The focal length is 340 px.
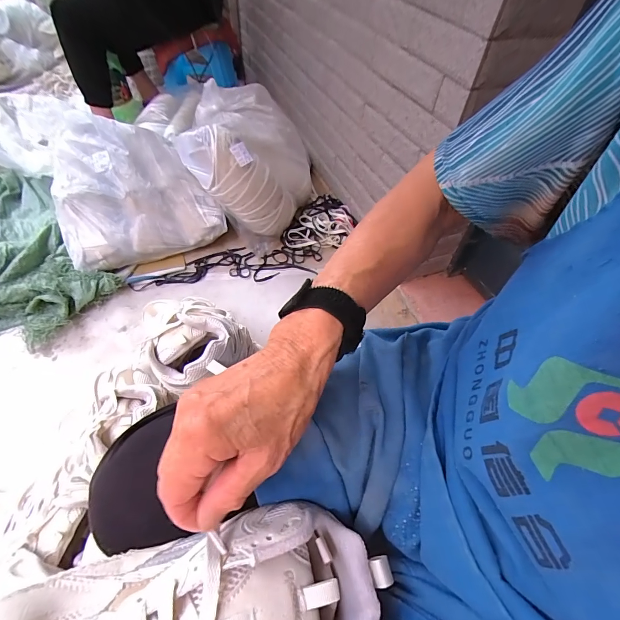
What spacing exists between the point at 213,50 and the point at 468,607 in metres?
1.77

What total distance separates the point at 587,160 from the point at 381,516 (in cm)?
29.7

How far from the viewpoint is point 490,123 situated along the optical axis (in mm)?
238

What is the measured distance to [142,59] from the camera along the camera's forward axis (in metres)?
1.58

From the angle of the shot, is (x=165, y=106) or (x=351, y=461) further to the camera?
(x=165, y=106)

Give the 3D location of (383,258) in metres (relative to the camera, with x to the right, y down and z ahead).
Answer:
(0.055, -0.038, 0.253)

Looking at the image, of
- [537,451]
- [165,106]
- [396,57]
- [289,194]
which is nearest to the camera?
[537,451]

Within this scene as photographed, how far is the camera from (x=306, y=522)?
0.22 metres

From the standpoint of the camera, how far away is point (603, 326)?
15.5 centimetres

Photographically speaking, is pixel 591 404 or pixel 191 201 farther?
pixel 191 201

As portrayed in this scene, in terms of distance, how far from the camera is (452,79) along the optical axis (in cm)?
57.4

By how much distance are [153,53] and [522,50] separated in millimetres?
1618

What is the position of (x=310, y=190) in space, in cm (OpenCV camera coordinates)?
(0.1, -39.7, 111.6)

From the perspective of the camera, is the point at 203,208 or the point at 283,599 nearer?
the point at 283,599

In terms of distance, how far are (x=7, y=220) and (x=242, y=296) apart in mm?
821

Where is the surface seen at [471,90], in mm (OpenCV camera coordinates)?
(264, -358, 550)

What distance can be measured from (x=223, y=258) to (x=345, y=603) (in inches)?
35.14

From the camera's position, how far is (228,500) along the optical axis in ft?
0.62

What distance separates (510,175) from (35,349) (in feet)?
3.24

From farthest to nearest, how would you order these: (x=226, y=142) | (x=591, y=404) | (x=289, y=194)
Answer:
(x=289, y=194) > (x=226, y=142) > (x=591, y=404)

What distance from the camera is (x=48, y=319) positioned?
796 millimetres

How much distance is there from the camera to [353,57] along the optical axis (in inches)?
32.52

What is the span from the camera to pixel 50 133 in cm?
120.4
